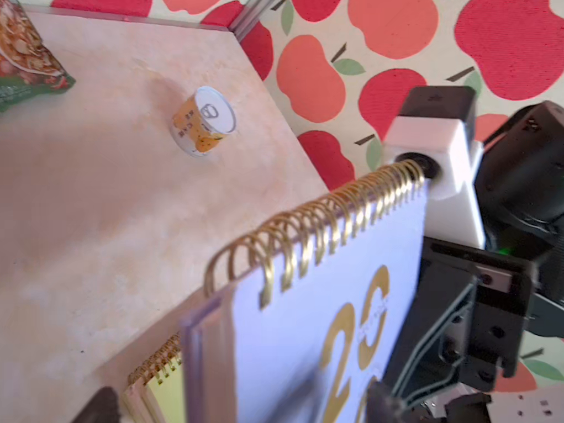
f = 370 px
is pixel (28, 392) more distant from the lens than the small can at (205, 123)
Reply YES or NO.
NO.
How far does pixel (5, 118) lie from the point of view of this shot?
Approx. 335 millimeters.
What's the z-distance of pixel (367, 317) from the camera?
Approx. 123 millimeters.
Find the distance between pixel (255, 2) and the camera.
Approx. 800 millimeters.
